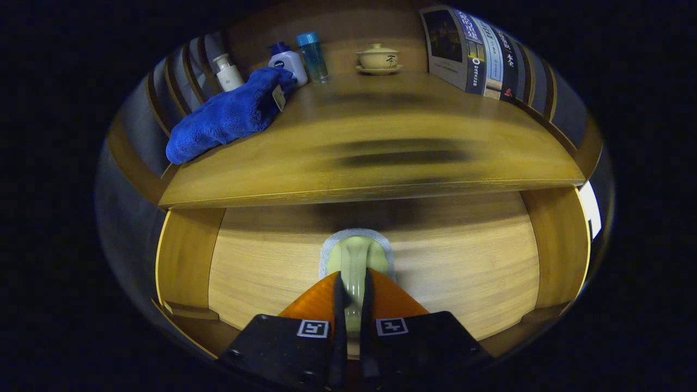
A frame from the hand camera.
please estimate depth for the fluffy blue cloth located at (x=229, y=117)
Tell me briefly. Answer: The distance between the lens and the fluffy blue cloth located at (x=229, y=117) is 12.6 cm.
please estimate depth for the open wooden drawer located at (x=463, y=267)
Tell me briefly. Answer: The distance between the lens and the open wooden drawer located at (x=463, y=267) is 14.0 cm.
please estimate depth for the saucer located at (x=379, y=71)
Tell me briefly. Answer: The distance between the lens and the saucer located at (x=379, y=71) is 22.2 cm.
